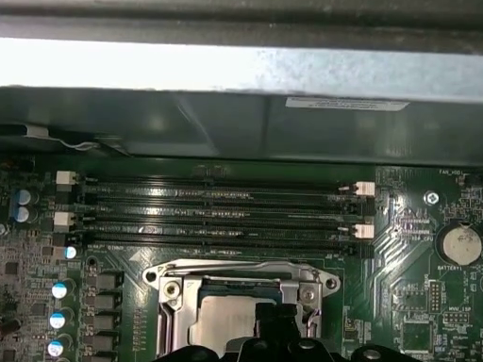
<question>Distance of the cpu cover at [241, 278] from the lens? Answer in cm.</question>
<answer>approximately 19.0 cm</answer>
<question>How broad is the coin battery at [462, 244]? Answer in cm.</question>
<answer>approximately 2.3 cm</answer>
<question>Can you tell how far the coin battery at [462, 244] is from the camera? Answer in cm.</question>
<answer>approximately 19.0 cm</answer>
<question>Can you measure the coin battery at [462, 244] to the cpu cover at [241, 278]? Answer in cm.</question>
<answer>approximately 11.5 cm</answer>
